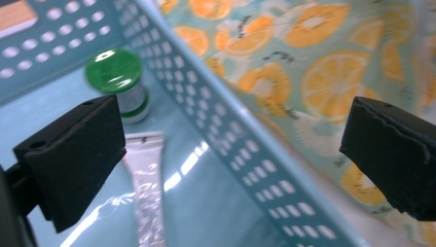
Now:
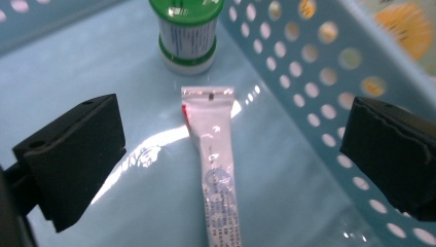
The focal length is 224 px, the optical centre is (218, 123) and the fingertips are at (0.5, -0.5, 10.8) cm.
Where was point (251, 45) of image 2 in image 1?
[175, 98]
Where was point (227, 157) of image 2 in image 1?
[156, 187]
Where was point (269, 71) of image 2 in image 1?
[189, 116]
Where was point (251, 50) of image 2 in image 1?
[177, 101]
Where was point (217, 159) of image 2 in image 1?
[147, 190]
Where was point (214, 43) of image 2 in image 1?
[146, 98]
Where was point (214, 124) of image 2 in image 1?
[146, 161]
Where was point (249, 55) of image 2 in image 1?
[176, 104]
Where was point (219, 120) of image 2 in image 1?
[150, 158]
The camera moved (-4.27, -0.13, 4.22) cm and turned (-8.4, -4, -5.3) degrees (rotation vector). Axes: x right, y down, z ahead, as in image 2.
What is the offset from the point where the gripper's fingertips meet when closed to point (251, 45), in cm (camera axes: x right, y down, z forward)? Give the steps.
Same point in image 1: (175, 98)
Lens distortion: small
Corrected for the turn = (175, 98) rotated by (8.4, 4, 5.3) degrees = (194, 61)
Disparity in x = 194 - 251 = -57 px
Pixels from centre = 194 - 218 = -24 px
Depth = (focal length * move right - pixels from centre * move ahead) / disparity = (224 * (-4.27) - (-24) * 4.22) / (-57) = (-956.48 - (-101.28)) / (-57) = -855.2 / (-57) = 15.0 cm
Right of the camera = (x - centre x) * depth / focal length = (251 - 218) * 15.0 / 224 = 2.2 cm
Down from the camera = (y - centre y) * depth / focal length = (45 - 123) * 15.0 / 224 = -5.2 cm
Offset = (right, down, depth) - fingertips = (2.2, -5.2, 15.0) - (0.5, -0.5, 10.8) = (1.7, -4.7, 4.2) cm
Between the fingers? no
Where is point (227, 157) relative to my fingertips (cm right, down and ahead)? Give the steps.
Same point in image 1: (156, 187)
Lens distortion: small
Corrected for the turn = (156, 187) rotated by (8.4, 4, 5.3) degrees = (170, 147)
Disparity in x = 170 - 227 = -57 px
Pixels from centre = 170 - 218 = -48 px
Depth = (focal length * move right - pixels from centre * move ahead) / disparity = (224 * (-4.27) - (-48) * 4.22) / (-57) = (-956.48 - (-202.56)) / (-57) = -753.92 / (-57) = 13.2 cm
Right of the camera = (x - centre x) * depth / focal length = (227 - 218) * 13.2 / 224 = 0.5 cm
Down from the camera = (y - centre y) * depth / focal length = (157 - 123) * 13.2 / 224 = 2.0 cm
Offset = (right, down, depth) - fingertips = (0.5, 2.0, 13.2) - (0.5, -0.5, 10.8) = (0.0, 2.5, 2.4) cm
Between the fingers? no
